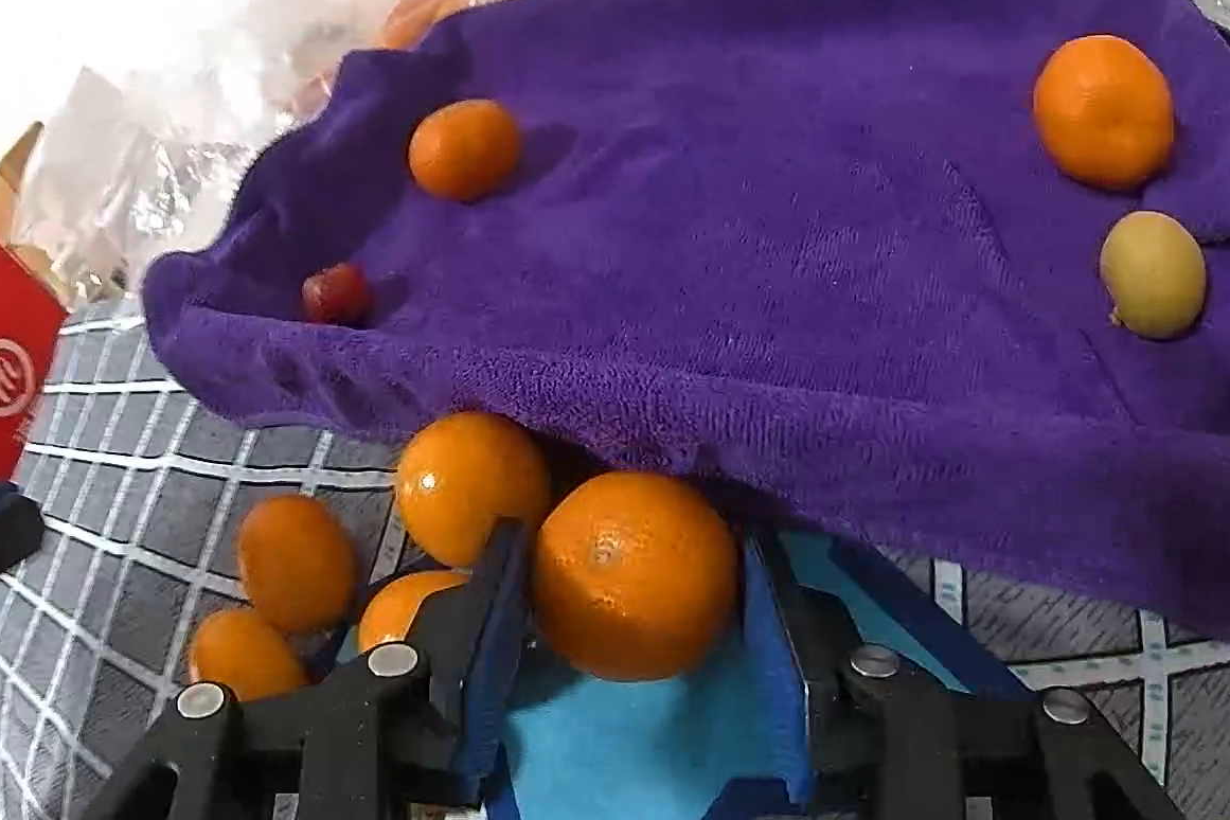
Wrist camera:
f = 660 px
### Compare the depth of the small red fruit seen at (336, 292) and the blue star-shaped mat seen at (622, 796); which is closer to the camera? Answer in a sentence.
The blue star-shaped mat is closer.

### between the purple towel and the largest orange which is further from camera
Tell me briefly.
The purple towel.

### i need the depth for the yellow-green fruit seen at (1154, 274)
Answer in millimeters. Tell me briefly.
About 105 mm.

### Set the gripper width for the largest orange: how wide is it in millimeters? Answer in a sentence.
That'd be about 35 mm.

